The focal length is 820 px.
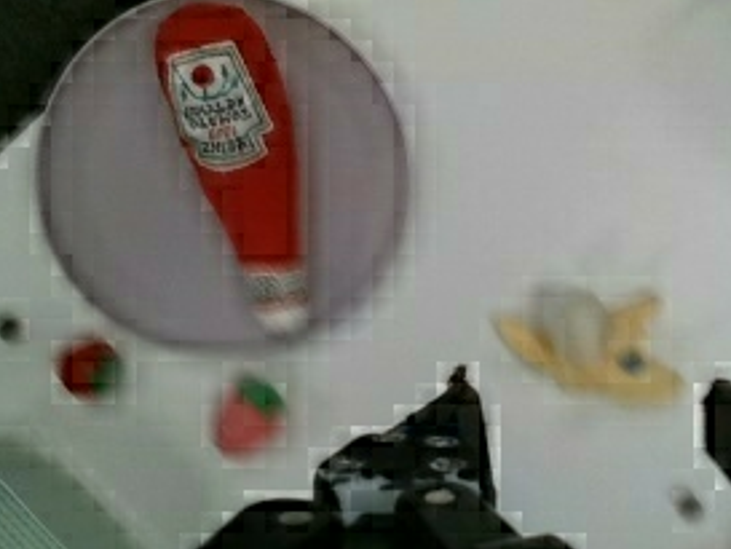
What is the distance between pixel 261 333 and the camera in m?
0.593

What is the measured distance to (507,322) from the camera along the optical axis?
0.575m

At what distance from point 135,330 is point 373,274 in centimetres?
17.3

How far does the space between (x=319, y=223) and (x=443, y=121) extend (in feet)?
0.372

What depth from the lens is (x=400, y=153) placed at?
0.580 meters

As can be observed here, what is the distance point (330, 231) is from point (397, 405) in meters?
0.131

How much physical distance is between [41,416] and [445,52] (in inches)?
15.18

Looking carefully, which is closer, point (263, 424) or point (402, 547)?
point (402, 547)

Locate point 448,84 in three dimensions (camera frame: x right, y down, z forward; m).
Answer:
(0.059, -0.135, 0.582)

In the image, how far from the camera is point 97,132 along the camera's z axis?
584 mm

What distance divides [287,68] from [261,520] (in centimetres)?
50.2

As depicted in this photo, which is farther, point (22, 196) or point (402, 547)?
point (22, 196)

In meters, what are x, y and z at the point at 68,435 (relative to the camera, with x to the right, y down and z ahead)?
(-0.209, 0.114, 0.609)

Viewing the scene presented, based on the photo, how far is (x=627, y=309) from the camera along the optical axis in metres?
0.569

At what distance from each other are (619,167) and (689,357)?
0.142 m

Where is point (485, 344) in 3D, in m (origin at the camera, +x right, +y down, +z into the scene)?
(0.085, 0.049, 0.576)

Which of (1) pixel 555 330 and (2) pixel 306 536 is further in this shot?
(1) pixel 555 330

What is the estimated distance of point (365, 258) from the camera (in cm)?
57.6

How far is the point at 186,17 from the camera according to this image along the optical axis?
55.3cm

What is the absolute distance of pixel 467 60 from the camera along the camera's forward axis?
0.581 metres

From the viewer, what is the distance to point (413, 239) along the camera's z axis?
581 millimetres
